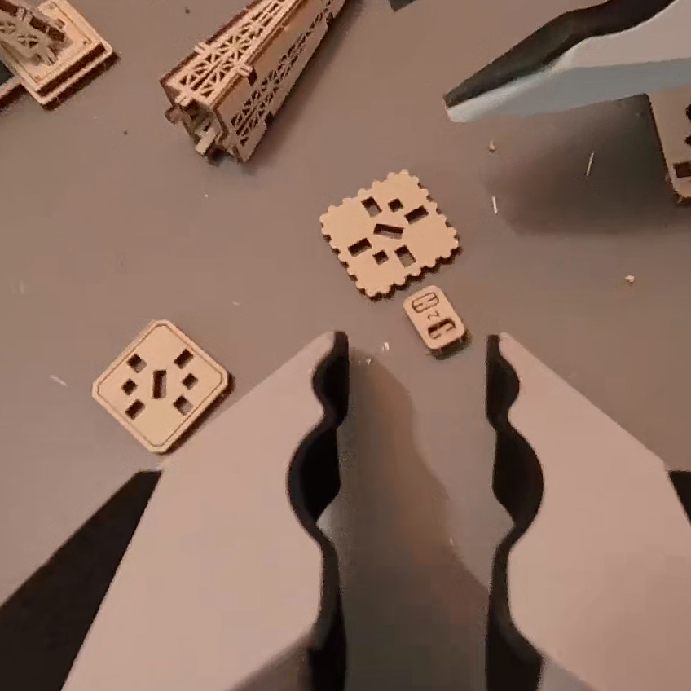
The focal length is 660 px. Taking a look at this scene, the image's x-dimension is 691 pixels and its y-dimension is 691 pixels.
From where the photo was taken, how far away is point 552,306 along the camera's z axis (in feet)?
0.507

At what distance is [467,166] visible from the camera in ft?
0.565

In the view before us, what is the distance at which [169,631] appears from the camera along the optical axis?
7.2 centimetres

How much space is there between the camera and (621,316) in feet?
0.494

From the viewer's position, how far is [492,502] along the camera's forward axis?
14.1 cm

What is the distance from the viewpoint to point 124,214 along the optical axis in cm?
18.5

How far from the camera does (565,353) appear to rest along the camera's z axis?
0.492 ft

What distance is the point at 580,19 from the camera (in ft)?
0.390

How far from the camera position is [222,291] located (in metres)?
0.172

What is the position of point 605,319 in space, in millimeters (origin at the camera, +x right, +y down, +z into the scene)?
(63, -5, 151)
